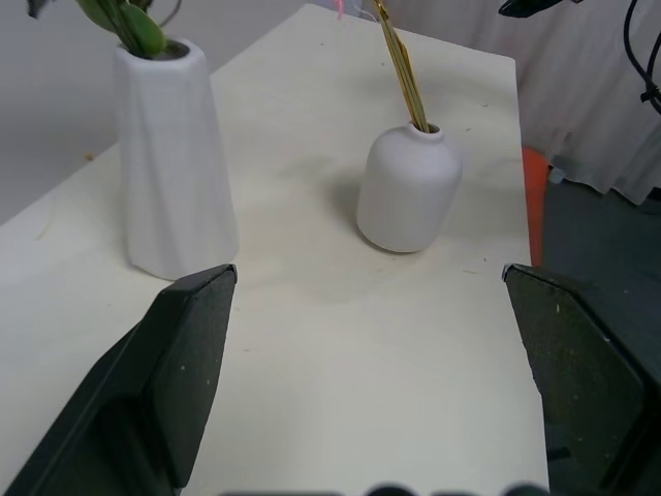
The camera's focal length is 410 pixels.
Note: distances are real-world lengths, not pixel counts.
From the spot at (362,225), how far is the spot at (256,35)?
approximately 418 millimeters
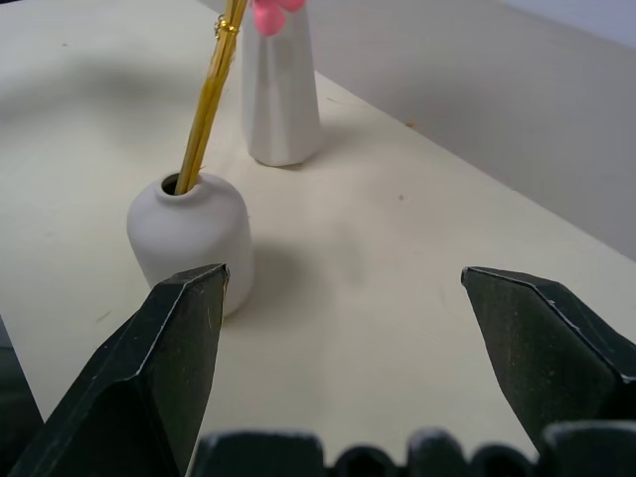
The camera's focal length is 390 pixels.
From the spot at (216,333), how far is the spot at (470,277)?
approximately 65 millimeters
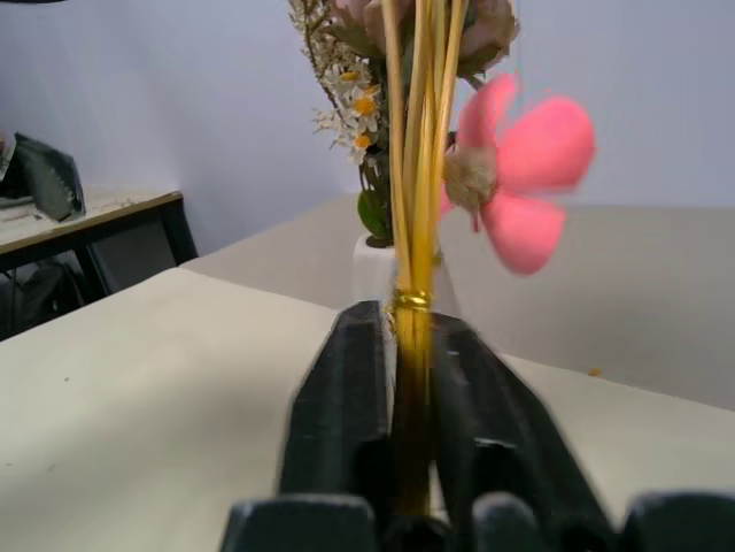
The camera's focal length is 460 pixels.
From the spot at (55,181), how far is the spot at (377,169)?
approximately 123 millimeters
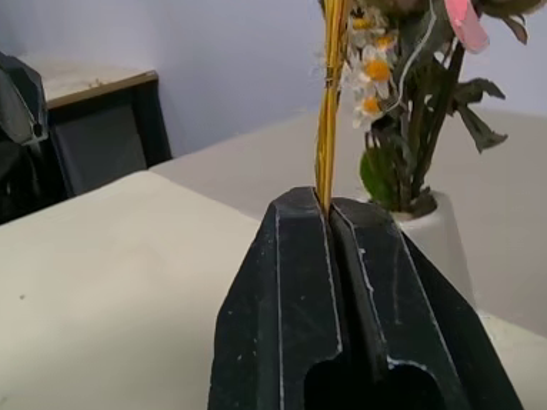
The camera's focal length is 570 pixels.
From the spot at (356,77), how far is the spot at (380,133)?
approximately 24 millimeters
